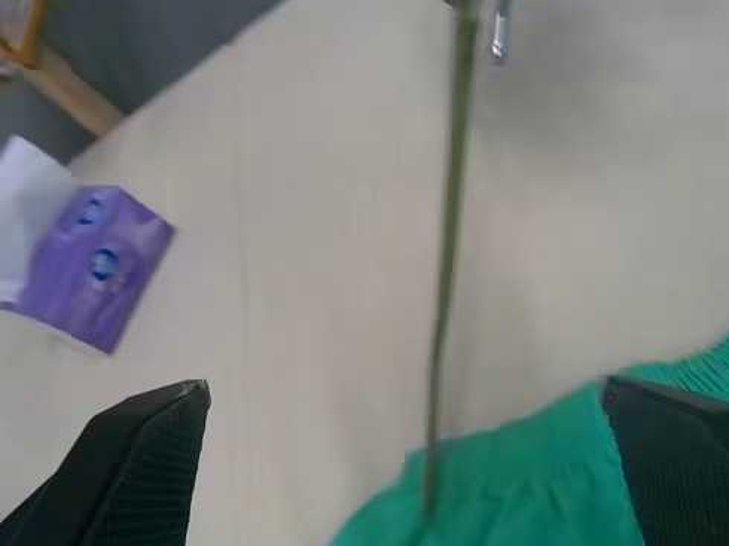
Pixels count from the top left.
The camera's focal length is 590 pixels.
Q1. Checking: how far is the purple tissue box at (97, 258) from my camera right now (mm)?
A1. About 428 mm from the camera.

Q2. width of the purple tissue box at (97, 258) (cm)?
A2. Something like 8.0 cm.

